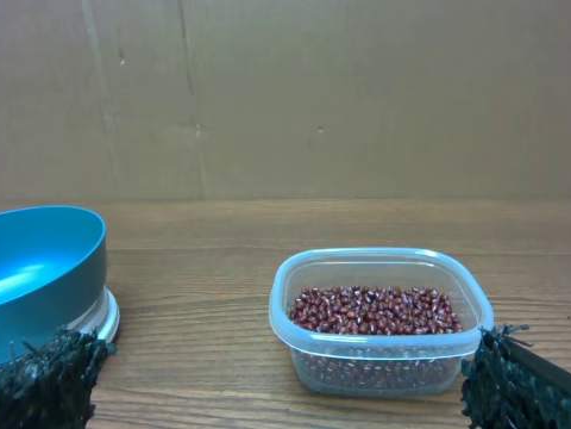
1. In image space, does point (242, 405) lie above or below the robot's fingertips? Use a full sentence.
In the picture, point (242, 405) is below the robot's fingertips.
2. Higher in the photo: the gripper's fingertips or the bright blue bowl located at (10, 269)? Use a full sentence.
The bright blue bowl located at (10, 269) is higher in the photo.
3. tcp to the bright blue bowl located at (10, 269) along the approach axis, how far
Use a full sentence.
Looking down the gripper's axis, the fingertips are behind the bright blue bowl located at (10, 269) by 24.4 cm.
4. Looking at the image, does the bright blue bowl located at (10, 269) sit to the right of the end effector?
No
